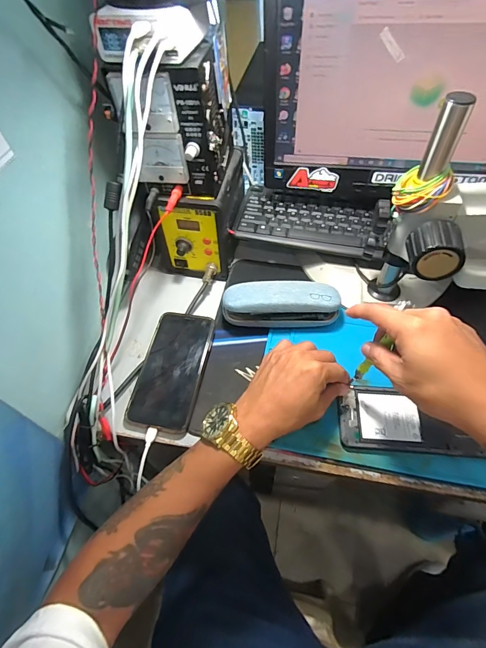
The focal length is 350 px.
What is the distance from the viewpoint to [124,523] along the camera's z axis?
334mm

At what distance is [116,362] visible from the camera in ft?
1.568

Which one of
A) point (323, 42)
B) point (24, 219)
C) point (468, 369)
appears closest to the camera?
point (468, 369)

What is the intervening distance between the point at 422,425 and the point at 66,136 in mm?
506

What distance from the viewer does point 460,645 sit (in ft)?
1.419

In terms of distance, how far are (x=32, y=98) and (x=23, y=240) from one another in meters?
0.133

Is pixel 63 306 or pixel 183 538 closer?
pixel 183 538

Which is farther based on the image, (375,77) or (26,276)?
(375,77)

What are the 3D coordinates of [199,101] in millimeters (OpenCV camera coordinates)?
(-46, -232, 370)

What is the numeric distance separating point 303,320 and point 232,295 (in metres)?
0.104

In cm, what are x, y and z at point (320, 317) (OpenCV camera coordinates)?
(10.5, -0.9, 47.8)

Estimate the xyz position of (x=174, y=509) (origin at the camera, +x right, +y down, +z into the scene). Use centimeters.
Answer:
(-6.4, 17.5, 33.5)

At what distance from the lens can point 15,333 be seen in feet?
1.139

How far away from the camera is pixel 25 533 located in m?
0.388

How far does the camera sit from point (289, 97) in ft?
1.449

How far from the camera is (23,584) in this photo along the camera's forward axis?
0.393 meters

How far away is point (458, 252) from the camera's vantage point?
34.6 cm

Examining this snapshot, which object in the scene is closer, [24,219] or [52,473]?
[24,219]

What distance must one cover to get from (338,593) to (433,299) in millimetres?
814

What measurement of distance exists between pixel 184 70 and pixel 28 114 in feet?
0.503

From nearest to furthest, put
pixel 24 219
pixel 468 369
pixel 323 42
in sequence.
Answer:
pixel 468 369 → pixel 24 219 → pixel 323 42

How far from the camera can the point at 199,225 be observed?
48.8 centimetres

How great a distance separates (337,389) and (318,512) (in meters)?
0.729
